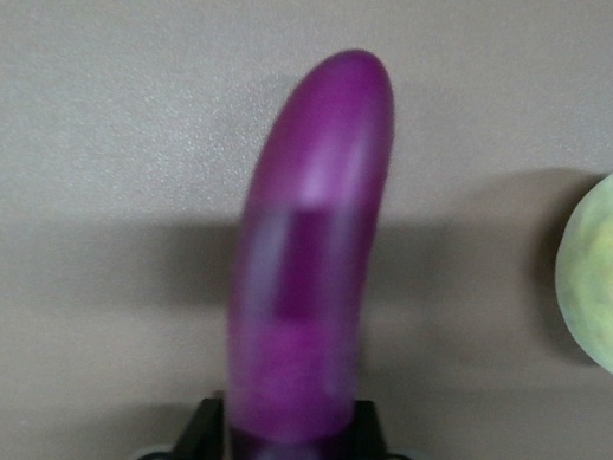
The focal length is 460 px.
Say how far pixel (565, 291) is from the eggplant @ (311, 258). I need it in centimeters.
8.8
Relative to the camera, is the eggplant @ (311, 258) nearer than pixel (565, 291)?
yes
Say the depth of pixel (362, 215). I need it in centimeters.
12.2
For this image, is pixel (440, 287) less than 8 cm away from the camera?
no
